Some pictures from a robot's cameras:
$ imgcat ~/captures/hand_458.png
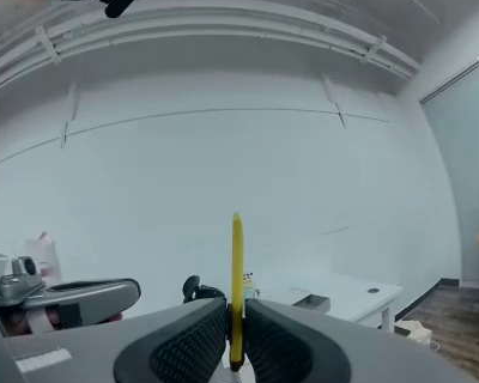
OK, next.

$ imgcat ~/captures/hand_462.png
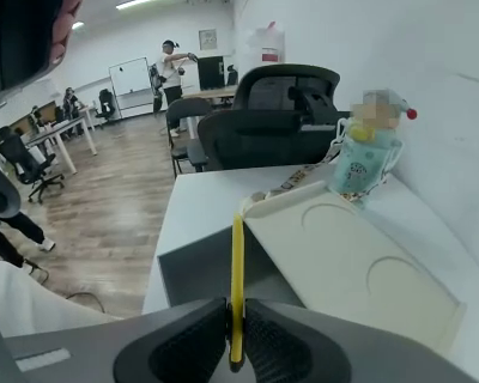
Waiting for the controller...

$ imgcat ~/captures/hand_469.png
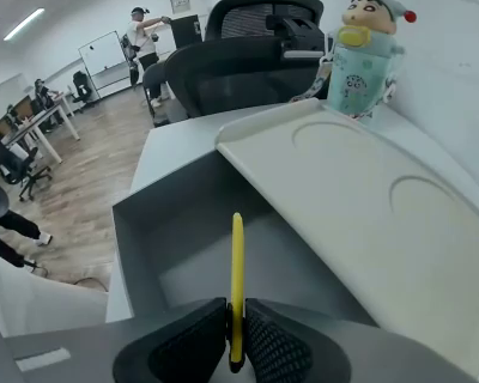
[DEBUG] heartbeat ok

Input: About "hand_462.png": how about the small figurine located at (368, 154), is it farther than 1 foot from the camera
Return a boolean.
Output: false
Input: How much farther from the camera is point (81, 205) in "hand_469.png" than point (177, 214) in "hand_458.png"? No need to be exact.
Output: 1 foot
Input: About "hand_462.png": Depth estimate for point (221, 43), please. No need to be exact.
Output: approximately 15 feet
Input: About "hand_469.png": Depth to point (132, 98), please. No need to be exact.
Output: approximately 13 feet
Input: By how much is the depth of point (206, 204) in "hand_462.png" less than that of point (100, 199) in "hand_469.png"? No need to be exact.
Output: 4 feet
